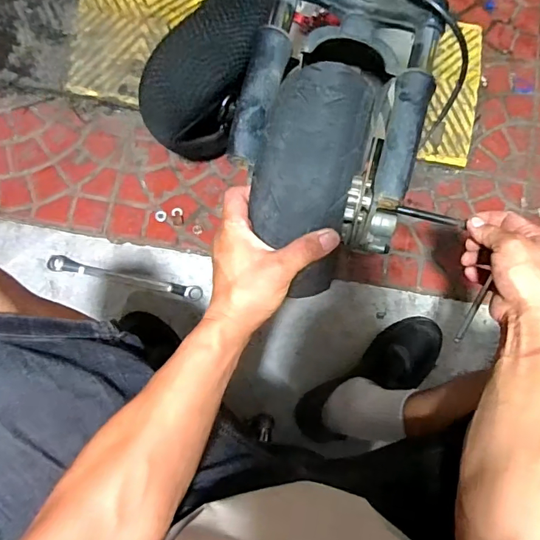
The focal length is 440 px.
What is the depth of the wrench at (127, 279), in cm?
76.0
